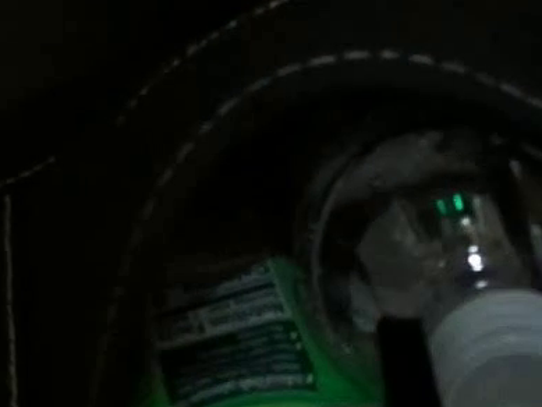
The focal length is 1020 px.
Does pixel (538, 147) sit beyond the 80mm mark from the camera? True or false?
true
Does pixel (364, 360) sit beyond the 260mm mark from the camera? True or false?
false
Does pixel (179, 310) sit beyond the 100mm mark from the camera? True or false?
true
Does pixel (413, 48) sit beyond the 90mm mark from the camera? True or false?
true
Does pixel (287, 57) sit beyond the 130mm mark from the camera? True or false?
true
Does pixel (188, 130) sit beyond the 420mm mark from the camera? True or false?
false
